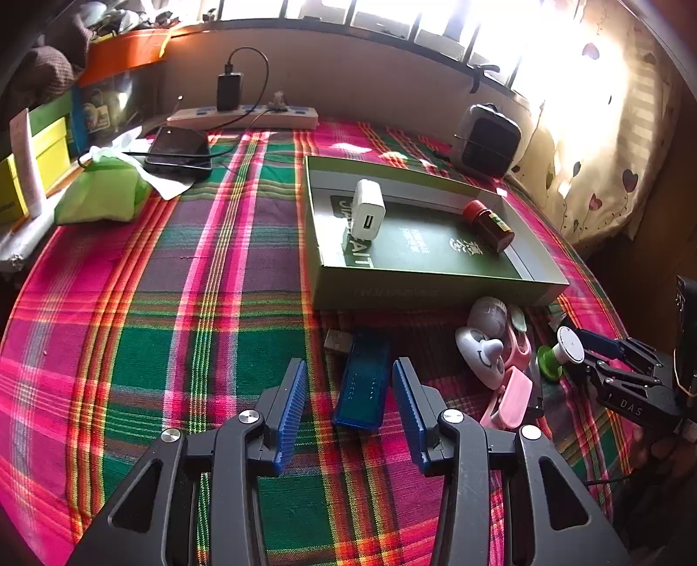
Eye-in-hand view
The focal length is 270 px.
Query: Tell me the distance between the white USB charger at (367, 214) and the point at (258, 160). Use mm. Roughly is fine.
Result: That's roughly 163 millimetres.
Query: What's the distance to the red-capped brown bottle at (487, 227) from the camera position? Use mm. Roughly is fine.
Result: Approximately 237 millimetres.
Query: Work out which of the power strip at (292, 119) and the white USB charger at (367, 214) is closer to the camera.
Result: Looks like the white USB charger.
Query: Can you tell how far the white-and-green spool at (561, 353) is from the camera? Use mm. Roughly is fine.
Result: Around 155 millimetres.
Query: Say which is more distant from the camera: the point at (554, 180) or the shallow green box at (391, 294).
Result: The farther one is the point at (554, 180).
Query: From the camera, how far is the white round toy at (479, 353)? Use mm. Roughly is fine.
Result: Close to 138 millimetres.
